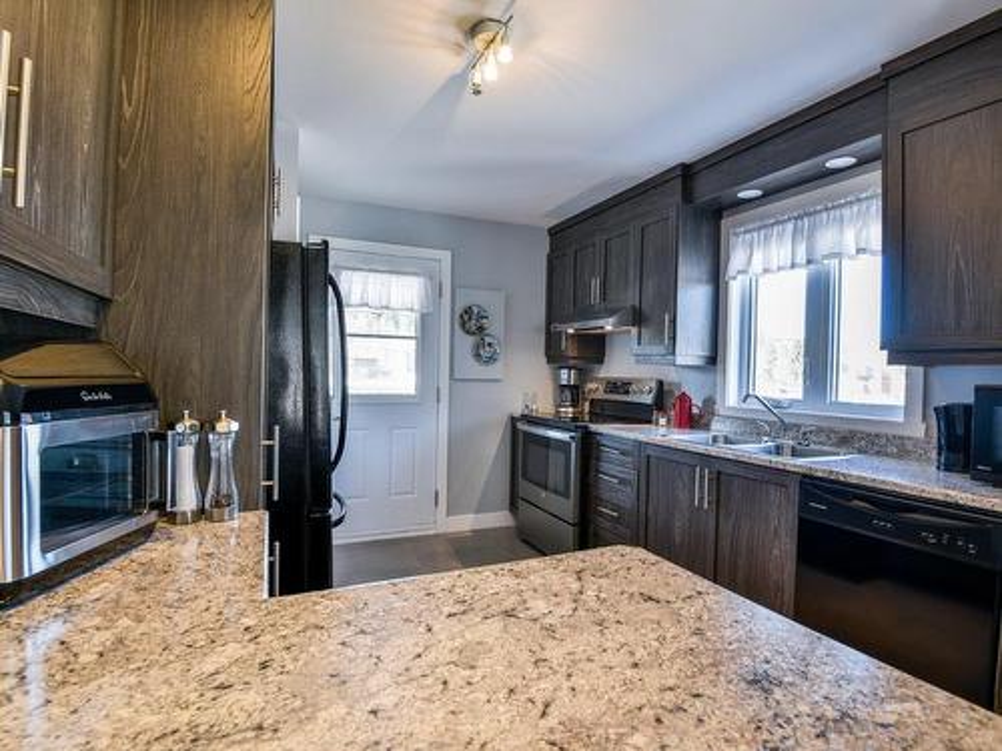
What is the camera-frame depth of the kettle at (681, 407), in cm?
334.4
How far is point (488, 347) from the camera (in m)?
4.285
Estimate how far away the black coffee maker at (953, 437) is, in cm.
196.6
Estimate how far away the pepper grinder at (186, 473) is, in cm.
123.0
